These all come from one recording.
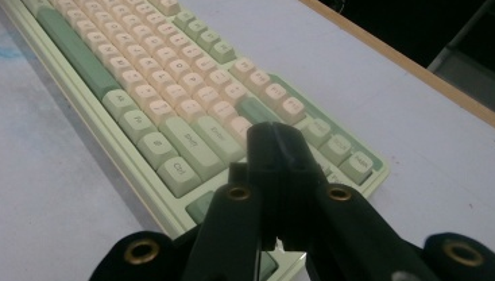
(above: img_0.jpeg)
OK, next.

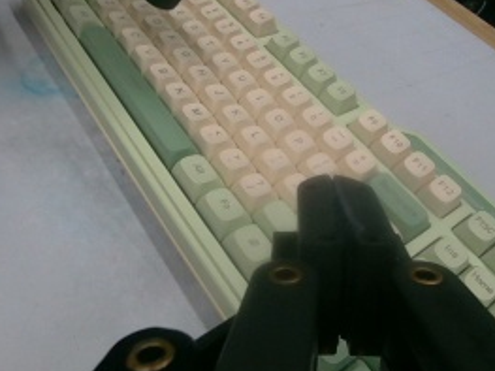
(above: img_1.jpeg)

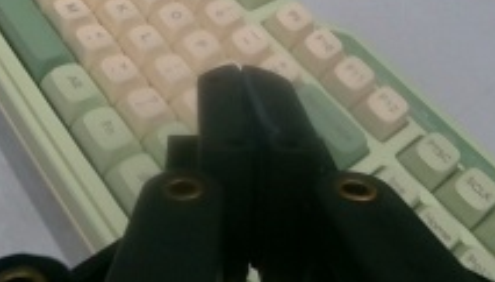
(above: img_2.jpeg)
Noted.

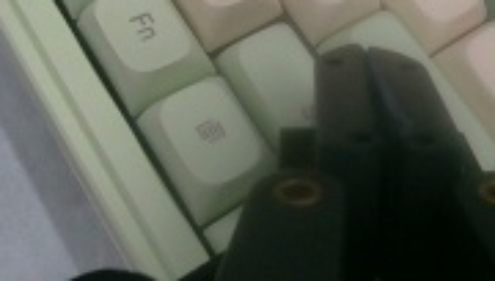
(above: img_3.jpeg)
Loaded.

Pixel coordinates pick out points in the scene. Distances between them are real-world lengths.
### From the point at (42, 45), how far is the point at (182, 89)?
2.9 centimeters.

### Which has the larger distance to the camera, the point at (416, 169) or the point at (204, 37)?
The point at (204, 37).

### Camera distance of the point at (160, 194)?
10.7 centimeters.

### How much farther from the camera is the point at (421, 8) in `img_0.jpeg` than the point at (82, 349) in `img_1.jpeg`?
131.9 centimeters.

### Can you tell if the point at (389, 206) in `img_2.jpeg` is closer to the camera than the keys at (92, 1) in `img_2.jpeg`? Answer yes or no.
Yes.

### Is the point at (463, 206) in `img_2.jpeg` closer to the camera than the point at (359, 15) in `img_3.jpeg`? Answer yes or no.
No.

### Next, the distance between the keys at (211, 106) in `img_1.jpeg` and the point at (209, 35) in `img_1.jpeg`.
7.1 centimeters.

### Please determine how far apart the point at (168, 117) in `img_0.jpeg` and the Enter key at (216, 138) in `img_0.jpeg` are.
3.7 centimeters.

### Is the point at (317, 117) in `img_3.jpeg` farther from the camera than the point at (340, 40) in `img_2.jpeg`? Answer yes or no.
No.

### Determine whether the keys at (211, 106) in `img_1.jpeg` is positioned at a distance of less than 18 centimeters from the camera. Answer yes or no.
No.

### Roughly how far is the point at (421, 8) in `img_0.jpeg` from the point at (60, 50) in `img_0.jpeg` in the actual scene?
174.0 centimeters.

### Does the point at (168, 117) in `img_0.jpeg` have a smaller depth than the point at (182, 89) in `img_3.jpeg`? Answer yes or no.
No.

